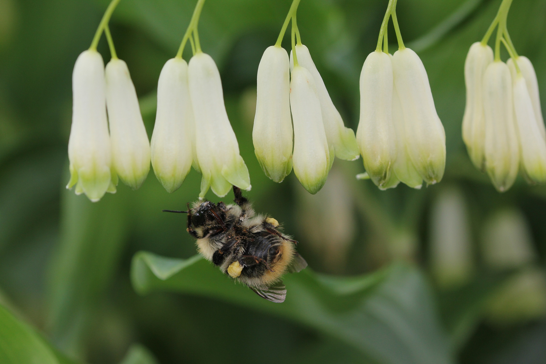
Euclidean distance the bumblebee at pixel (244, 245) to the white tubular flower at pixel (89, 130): 2cm
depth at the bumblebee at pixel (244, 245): 10cm
